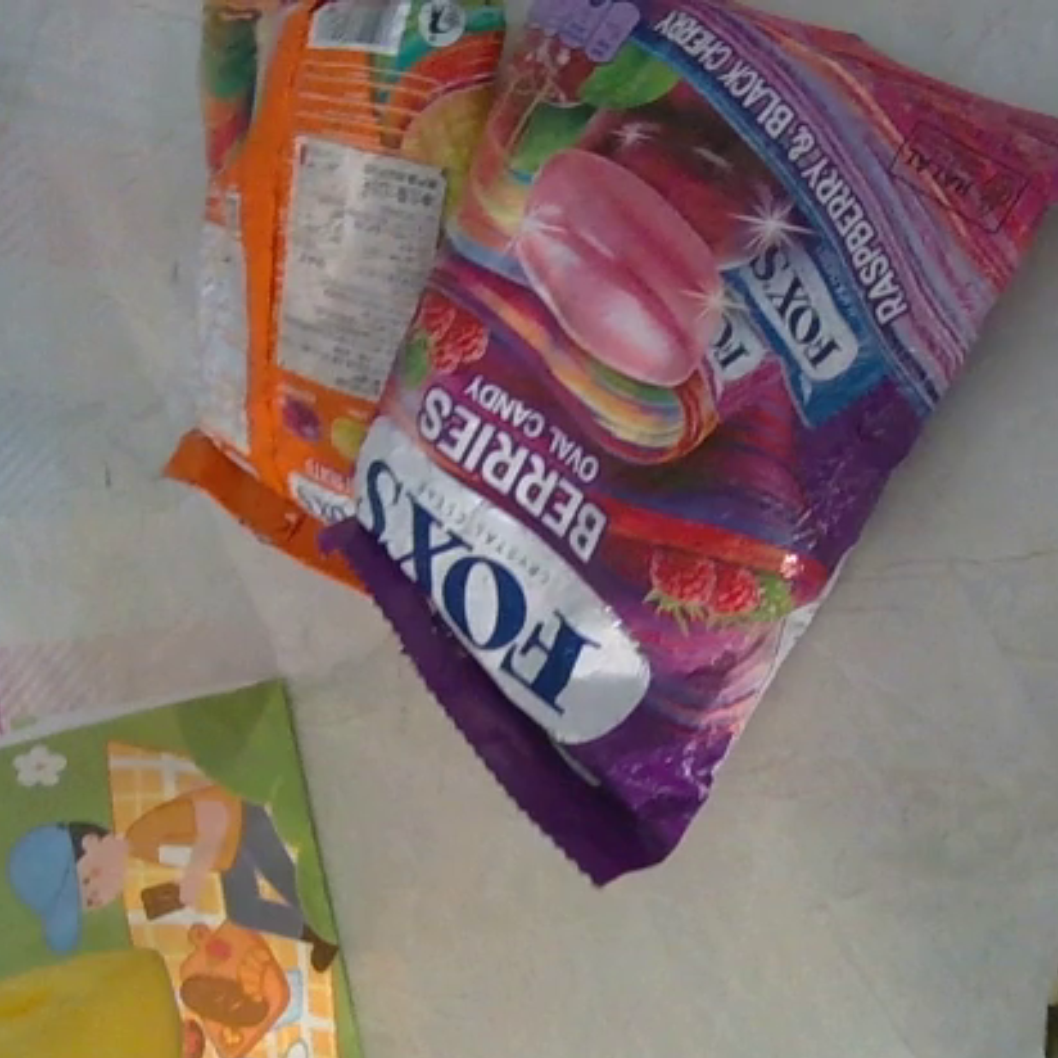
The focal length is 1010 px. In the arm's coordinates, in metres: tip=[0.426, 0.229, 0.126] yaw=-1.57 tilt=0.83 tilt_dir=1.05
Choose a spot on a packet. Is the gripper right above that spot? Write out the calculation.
Packet: pixel (740, 237)
Where the gripper would land: (1055, 780)
Gap right in the picture ≈ -0.043 m
Gap up in the picture ≈ 0.094 m
Picture right, in the arm's axes = (cos(yaw), sin(yaw)) = (cos(-1.57), sin(-1.57)) = (0.001, -1.000)
Picture up, in the arm's axes = (-sin(yaw), cos(yaw)) = (1.000, 0.001)
Move = gap right × picture right + gap up × picture up = -0.043 × (0.001, -1.000) + 0.094 × (1.000, 0.001) = (0.094, 0.043) m
New position = tip + move = (0.426, 0.229) + (0.094, 0.043) = (0.520, 0.272) m
Length of the move = √(0.094² + 0.043²) = 0.103 m
Lined up (within 0.02 m)? 0.103 ≥ 0.02, so no
